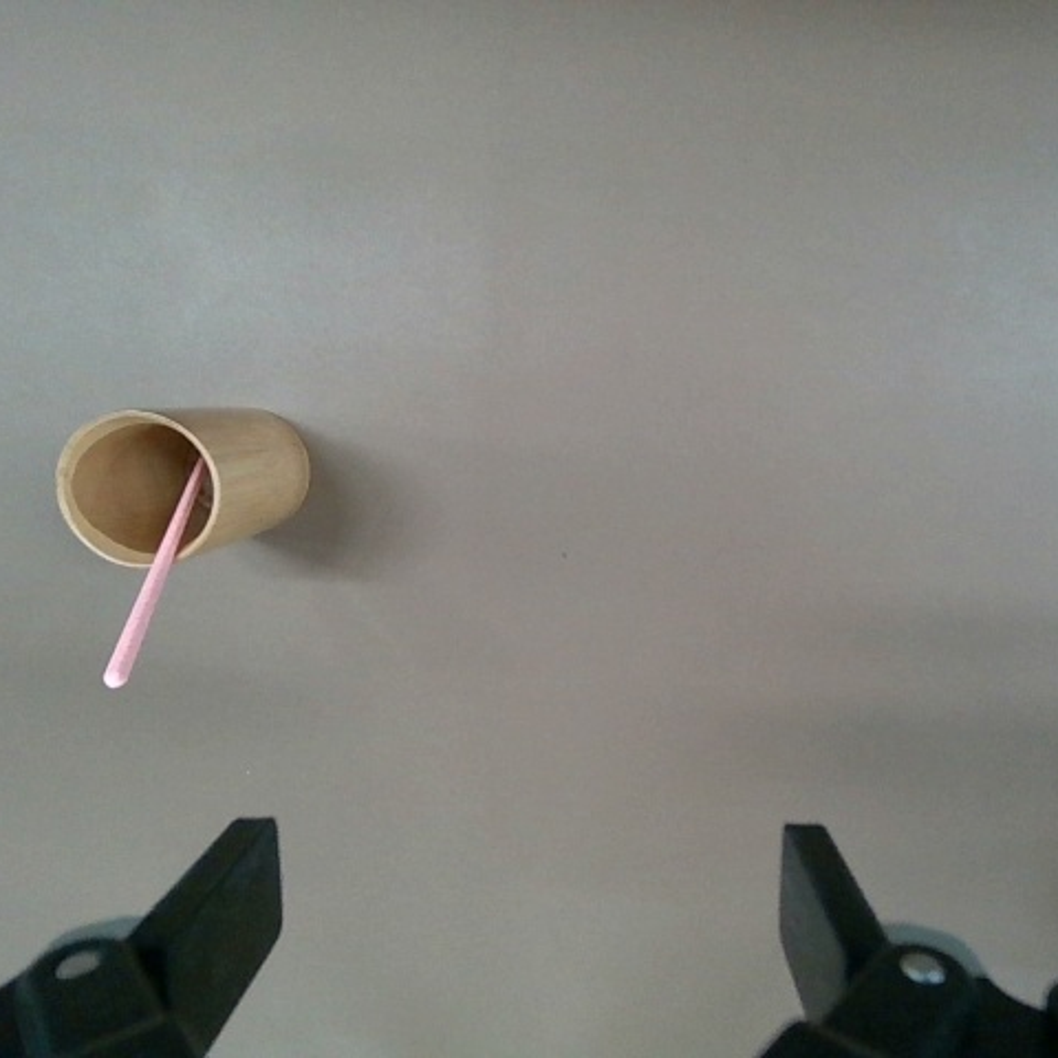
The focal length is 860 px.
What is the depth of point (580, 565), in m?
0.548
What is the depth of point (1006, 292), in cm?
51.4
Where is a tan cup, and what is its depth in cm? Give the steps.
Pixel: (122, 468)
Endpoints: (58, 490), (307, 482)
Apparent size = sqrt((307 - 58)**2 + (490 - 482)**2) = 249 px
True size ~ 13.8 cm
Depth = focal length * true size / apparent size = 860 * 13.8 / 249 = 47.7 cm
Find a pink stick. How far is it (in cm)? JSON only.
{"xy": [128, 649], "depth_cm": 36.4}
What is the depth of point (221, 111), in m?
0.512
